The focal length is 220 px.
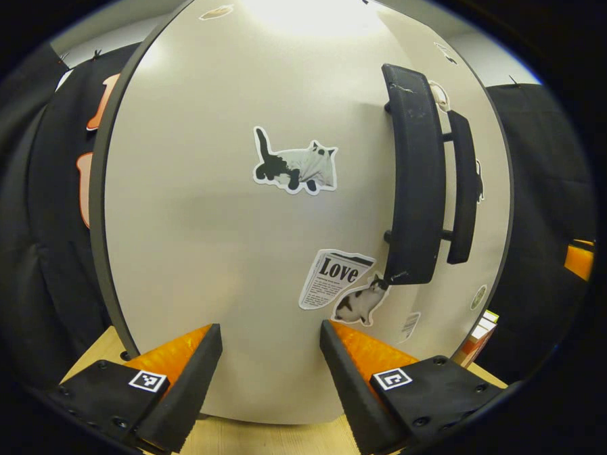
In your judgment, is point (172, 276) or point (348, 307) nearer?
point (172, 276)

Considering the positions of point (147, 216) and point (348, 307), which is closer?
point (147, 216)

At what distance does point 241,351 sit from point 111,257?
135 millimetres

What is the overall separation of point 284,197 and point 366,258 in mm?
75

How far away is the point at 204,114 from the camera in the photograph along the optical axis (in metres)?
0.112

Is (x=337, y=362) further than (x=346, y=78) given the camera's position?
No

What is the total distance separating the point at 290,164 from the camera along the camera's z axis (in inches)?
5.04

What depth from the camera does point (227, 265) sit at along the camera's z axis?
131mm

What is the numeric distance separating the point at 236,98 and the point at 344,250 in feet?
0.451

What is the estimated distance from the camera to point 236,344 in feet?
0.467

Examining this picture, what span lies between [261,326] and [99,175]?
0.182 meters

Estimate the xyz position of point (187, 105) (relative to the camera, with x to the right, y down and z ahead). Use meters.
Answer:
(-0.075, -0.096, 0.109)

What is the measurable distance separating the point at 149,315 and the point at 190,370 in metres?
0.087

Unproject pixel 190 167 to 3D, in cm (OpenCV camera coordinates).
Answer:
(-6.9, -4.3, 11.7)

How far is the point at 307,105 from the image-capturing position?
12.3 centimetres

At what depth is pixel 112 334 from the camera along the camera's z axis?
1.367ft

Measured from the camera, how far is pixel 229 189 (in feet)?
0.406

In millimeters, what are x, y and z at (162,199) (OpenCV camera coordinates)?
(-90, -21, 117)

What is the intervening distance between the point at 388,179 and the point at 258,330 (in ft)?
0.514

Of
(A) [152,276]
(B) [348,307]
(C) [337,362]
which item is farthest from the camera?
(B) [348,307]

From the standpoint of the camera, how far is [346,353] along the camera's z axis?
0.330 feet

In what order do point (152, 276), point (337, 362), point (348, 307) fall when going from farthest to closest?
point (348, 307) → point (152, 276) → point (337, 362)

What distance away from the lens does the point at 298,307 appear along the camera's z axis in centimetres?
14.6
